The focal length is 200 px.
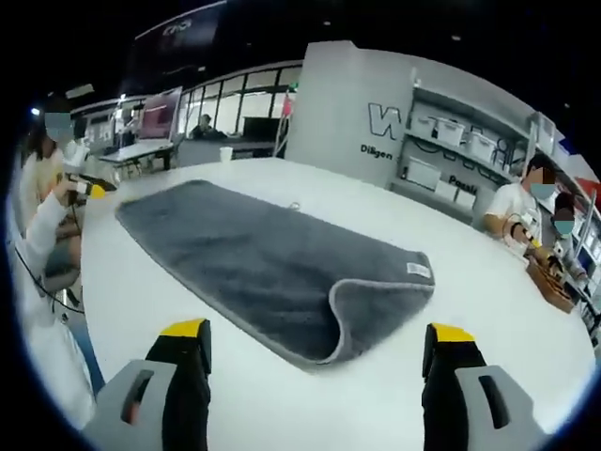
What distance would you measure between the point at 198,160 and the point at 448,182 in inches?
131.49

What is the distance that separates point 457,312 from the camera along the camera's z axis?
26.2cm

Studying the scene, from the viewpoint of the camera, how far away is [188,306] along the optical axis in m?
0.197

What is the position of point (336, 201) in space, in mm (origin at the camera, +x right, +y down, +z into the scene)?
(85, -107, 649)

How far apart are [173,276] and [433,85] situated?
311.2cm

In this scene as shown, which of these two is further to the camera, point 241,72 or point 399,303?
point 241,72

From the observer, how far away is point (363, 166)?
263.5 cm

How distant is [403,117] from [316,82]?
1375 mm

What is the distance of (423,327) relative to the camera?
232 millimetres

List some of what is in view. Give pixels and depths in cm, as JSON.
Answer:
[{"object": "small white label", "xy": [418, 270], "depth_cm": 35.0}]

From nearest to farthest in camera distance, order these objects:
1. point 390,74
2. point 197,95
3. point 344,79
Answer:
point 390,74
point 344,79
point 197,95

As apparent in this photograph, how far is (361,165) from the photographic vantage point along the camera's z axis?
8.683 feet

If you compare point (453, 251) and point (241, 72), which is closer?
point (453, 251)

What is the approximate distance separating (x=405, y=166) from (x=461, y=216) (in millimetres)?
1021

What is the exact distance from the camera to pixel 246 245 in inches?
12.75

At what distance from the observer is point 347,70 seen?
83.33 inches

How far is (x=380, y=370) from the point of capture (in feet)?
0.560

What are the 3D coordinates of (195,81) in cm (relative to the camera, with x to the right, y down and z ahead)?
(-346.9, -459.9, 387.6)
